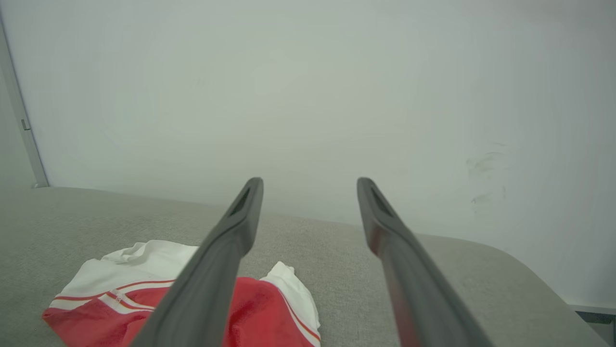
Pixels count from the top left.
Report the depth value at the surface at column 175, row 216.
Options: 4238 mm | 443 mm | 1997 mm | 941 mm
443 mm

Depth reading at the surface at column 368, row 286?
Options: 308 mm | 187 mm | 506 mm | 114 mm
308 mm

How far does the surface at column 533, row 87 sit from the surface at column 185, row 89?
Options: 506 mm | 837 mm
837 mm

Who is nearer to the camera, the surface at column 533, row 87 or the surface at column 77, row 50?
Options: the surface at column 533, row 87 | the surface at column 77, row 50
the surface at column 533, row 87

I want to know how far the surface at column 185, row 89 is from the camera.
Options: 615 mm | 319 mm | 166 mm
615 mm

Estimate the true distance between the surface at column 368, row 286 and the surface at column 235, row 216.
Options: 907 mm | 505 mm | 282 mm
282 mm

